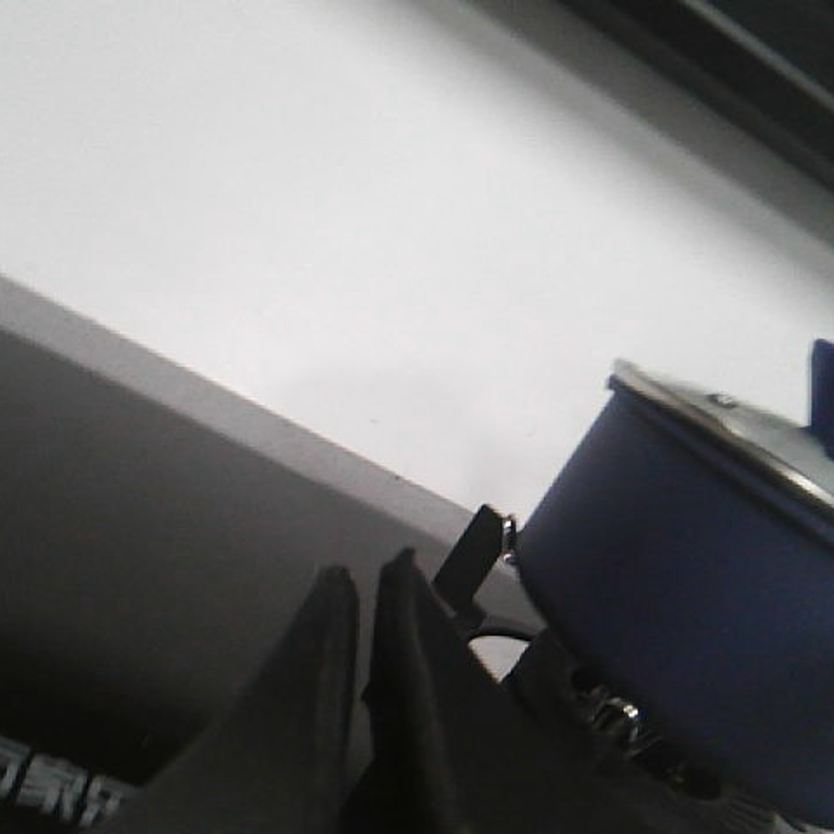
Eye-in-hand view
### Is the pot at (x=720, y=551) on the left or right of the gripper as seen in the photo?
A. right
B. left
A

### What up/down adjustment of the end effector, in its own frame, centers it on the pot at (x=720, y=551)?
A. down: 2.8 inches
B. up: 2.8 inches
A

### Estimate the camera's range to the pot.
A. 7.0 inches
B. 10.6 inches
B

